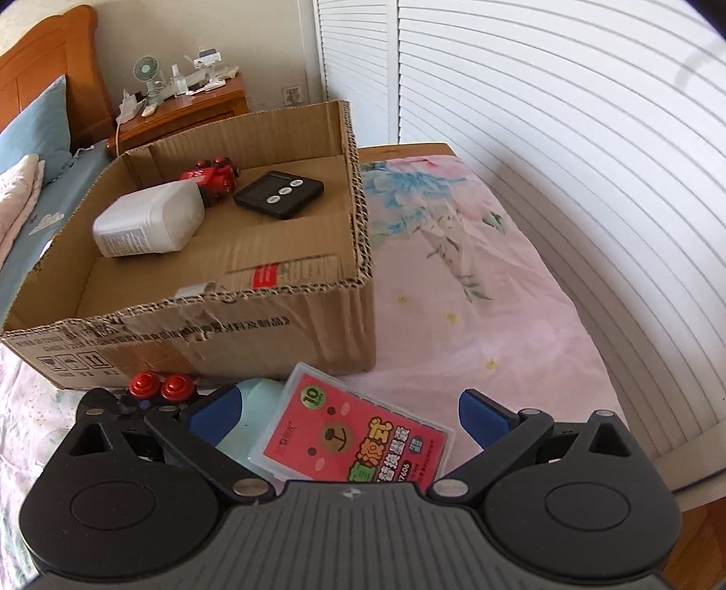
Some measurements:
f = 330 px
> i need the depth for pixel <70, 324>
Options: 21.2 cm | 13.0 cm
13.0 cm
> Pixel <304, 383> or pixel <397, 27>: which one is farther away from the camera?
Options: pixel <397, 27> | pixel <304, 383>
pixel <397, 27>
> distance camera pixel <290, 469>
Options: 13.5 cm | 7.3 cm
13.5 cm
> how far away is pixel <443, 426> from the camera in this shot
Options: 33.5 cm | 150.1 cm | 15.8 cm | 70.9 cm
15.8 cm
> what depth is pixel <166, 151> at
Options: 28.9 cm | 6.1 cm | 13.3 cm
28.9 cm
